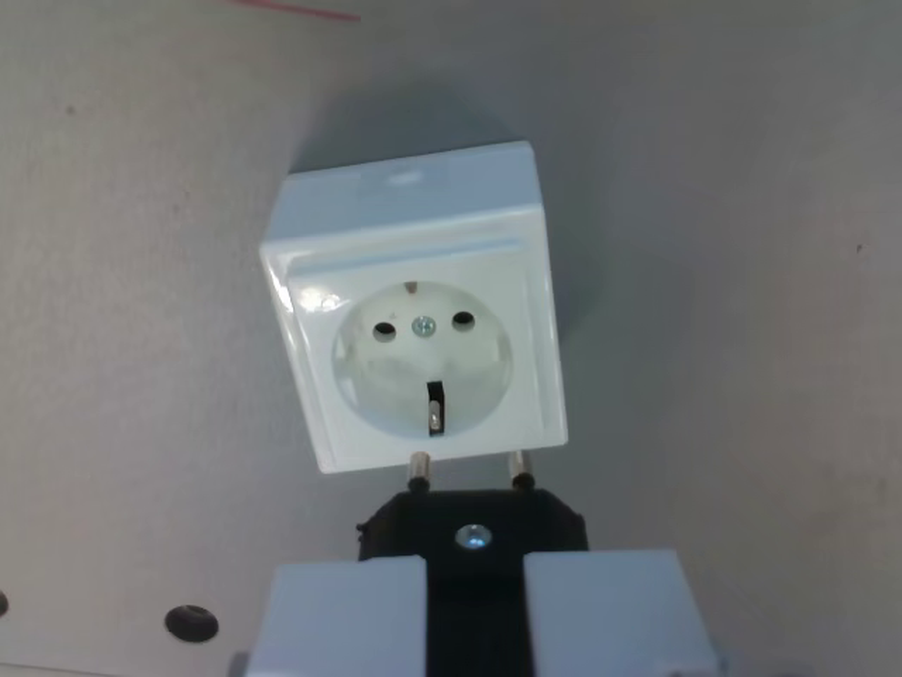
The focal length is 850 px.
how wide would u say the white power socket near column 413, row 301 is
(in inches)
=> 2.3in.
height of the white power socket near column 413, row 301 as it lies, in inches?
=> 2.0in.
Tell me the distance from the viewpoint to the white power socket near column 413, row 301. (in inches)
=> 7.7in.
